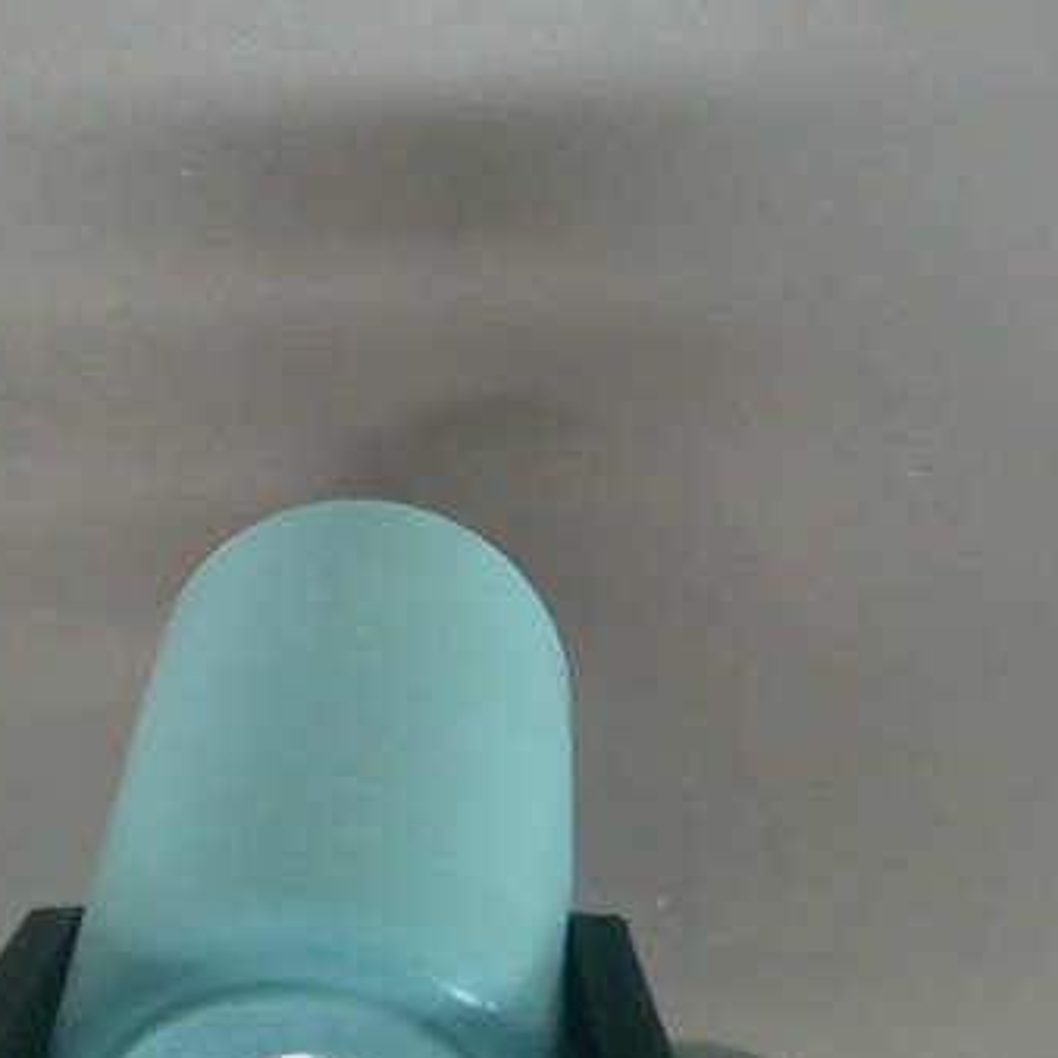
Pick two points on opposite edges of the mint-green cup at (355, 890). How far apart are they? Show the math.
Actual size ≈ 5.5 cm
Endpoints: (96, 884), (568, 895)
Apparent size = √((568 − 96)² + (895 − 884)²) = 472 px
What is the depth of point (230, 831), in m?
0.133
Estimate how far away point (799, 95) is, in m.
0.267
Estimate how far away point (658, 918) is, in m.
0.364
